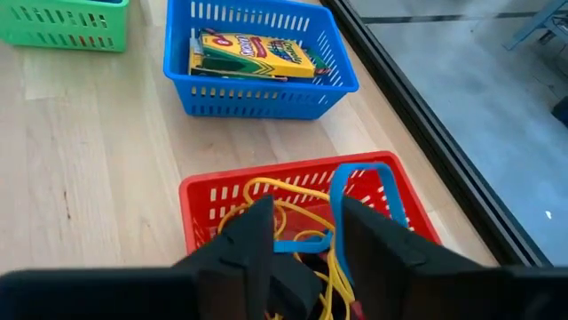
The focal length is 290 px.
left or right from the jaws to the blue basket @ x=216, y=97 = Left
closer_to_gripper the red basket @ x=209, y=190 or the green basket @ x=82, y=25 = The red basket
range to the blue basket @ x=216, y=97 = 22.6 cm
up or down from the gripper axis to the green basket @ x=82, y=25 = Up
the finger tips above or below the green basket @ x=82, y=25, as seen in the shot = Below
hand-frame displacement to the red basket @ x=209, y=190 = Left by 5.4 cm, down by 2.3 cm and forward by 5.9 cm
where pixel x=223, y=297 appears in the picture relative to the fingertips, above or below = Below
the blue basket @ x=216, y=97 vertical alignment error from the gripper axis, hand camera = Up by 2.1 cm
